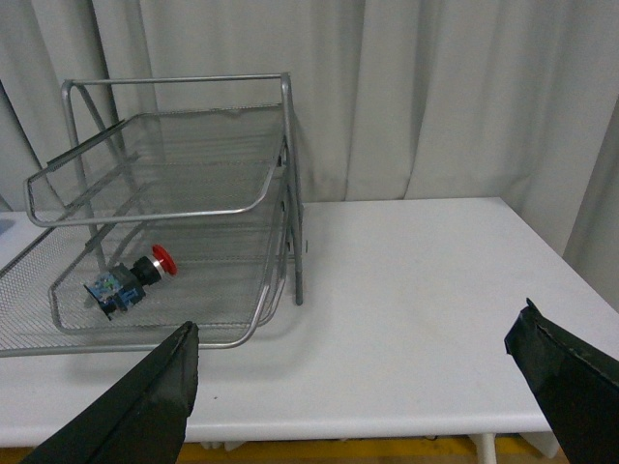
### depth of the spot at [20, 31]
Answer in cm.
57.5

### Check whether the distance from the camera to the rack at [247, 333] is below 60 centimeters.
Yep.

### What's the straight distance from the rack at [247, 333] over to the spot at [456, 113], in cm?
53.3

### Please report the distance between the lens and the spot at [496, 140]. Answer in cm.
67.6

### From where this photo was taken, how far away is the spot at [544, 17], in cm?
57.0

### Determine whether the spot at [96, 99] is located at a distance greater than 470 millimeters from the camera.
Yep.

